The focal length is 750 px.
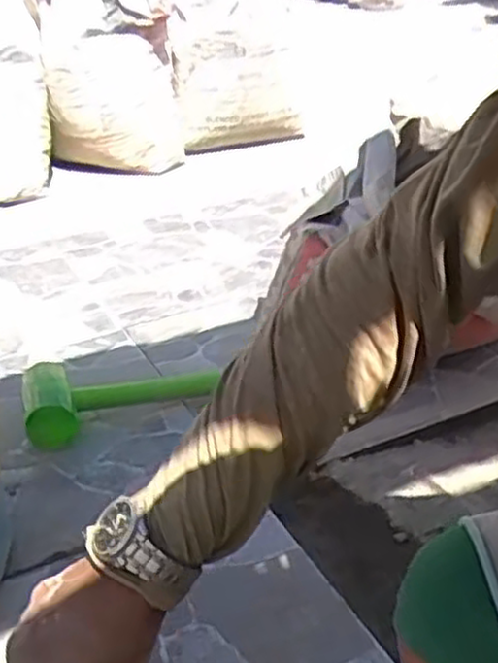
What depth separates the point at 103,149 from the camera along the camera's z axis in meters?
1.539

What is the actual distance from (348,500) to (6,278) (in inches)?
28.35

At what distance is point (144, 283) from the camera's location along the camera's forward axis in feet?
3.823

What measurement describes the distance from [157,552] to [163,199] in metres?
1.206

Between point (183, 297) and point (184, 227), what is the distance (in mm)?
249

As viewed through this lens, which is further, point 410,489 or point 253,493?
point 410,489

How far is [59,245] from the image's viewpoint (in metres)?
1.314

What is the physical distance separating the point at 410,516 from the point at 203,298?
51.3 cm

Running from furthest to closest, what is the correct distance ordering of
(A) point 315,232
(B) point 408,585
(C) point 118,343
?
(C) point 118,343
(A) point 315,232
(B) point 408,585

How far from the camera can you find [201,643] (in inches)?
23.85

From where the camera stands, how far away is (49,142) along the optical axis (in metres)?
1.526

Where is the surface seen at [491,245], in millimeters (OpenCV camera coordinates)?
(109, -39, 350)

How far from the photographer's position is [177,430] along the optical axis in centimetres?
86.8

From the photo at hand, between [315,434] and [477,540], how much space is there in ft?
0.337

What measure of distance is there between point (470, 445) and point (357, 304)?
504 mm

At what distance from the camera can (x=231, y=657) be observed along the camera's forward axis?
596 mm

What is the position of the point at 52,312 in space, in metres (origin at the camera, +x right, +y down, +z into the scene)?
(-0.289, -0.028, 1.099)

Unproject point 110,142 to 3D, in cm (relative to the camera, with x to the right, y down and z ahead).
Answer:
(-27.8, -37.6, 151.9)

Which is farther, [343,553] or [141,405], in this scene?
[141,405]

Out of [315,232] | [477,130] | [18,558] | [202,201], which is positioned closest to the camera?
[477,130]

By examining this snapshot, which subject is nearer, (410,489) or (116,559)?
(116,559)

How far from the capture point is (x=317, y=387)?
425 mm

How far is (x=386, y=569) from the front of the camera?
69.5 centimetres
